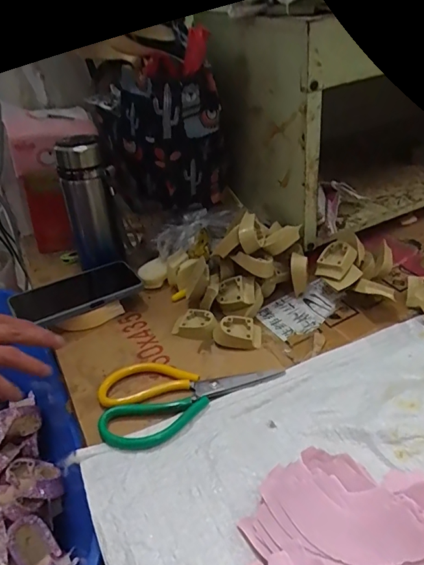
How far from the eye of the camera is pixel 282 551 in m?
0.320

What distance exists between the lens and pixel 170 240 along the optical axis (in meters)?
0.639

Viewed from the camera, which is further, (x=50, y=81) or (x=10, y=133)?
(x=50, y=81)

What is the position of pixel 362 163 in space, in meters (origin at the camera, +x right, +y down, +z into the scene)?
(0.270, -0.213, 0.790)

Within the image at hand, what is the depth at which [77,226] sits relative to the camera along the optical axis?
638 millimetres

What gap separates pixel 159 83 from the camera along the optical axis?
0.526 meters

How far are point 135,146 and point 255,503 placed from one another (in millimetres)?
459

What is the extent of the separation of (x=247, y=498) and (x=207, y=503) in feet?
0.114

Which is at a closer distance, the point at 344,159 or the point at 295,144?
the point at 295,144

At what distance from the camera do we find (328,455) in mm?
363

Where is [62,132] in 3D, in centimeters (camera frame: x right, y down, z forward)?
(-22.0, -22.1, 64.8)

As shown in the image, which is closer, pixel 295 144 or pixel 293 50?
pixel 293 50

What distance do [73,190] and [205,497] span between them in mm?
411

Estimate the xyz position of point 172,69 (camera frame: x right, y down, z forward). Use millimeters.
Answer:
(-48, -257, 533)

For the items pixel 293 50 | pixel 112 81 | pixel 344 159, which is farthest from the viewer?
pixel 344 159

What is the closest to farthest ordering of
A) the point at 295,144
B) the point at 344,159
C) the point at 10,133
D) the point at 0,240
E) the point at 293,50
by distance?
1. the point at 293,50
2. the point at 295,144
3. the point at 10,133
4. the point at 344,159
5. the point at 0,240

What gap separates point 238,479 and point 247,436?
0.045 m

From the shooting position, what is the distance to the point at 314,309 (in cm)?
56.7

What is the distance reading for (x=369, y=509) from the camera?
31.9 centimetres

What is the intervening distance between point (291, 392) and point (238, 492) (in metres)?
0.120

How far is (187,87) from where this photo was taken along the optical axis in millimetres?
524

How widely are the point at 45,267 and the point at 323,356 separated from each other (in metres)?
0.438

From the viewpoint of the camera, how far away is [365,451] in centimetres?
40.0
